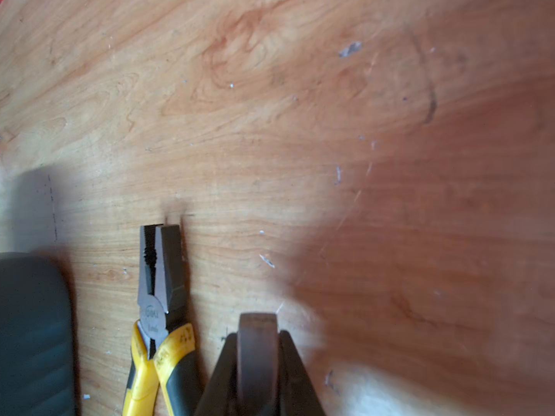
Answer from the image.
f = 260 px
What distance separates the point at [218, 156] from the camera (inches)? -> 5.1
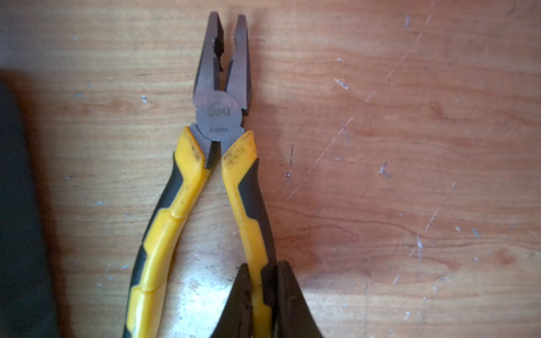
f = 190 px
What distance separates the point at [365, 126] from the camera (inches)? -> 4.1
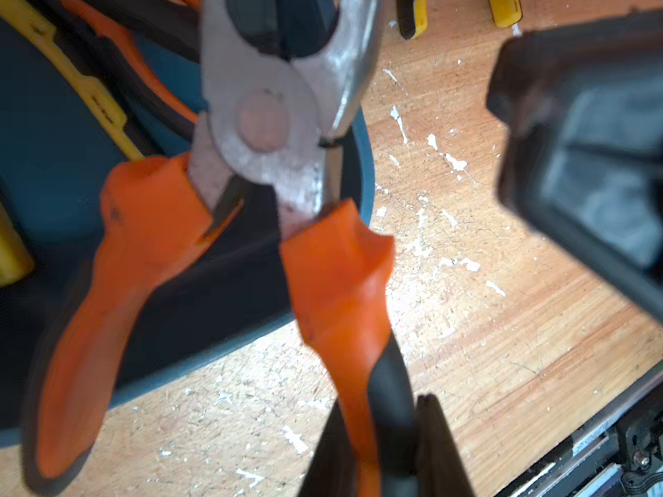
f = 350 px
What distance separates the point at [490, 389] from the camera (inches)? -> 9.9
